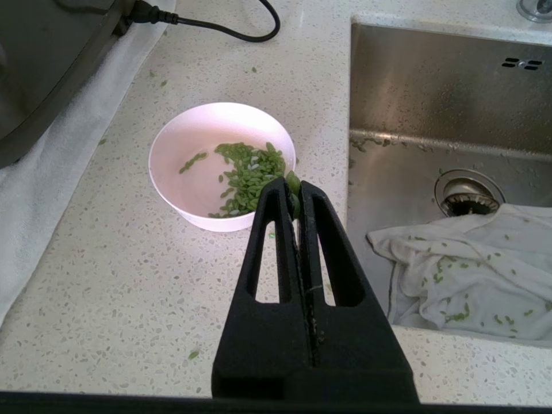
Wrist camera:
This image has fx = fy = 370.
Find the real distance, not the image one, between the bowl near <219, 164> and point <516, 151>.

Just about 0.542 meters.

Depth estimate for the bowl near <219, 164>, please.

The depth is 0.334 meters.

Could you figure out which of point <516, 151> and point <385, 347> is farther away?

Point <516, 151>, I'd say.

